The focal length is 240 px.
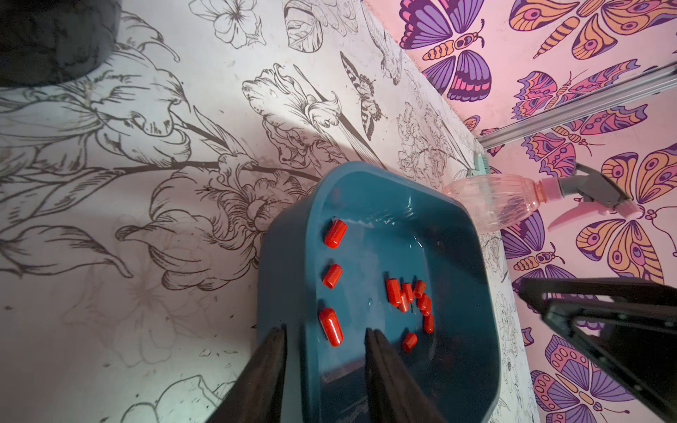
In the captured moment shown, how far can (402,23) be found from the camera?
1.279 feet

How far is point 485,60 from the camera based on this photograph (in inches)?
18.53

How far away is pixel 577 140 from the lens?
1.954 ft

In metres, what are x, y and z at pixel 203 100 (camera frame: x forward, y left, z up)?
(0.149, 0.077, 0.063)

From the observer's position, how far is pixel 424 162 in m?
0.371

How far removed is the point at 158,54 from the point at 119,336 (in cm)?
13.9

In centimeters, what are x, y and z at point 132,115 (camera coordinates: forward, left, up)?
(12.2, 10.0, 4.4)

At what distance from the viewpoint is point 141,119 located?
0.407ft

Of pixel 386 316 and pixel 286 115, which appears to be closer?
pixel 286 115

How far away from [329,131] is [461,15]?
34.7 centimetres

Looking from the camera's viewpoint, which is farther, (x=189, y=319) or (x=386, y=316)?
(x=386, y=316)

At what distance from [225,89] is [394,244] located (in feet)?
0.636

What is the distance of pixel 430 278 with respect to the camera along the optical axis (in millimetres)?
269

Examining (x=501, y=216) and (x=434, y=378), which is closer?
(x=434, y=378)

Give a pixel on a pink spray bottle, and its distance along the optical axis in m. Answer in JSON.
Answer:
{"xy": [491, 197], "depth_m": 0.330}

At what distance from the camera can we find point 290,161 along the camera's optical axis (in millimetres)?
186

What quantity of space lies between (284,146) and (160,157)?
8.3 centimetres

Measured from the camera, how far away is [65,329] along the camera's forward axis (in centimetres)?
9.2
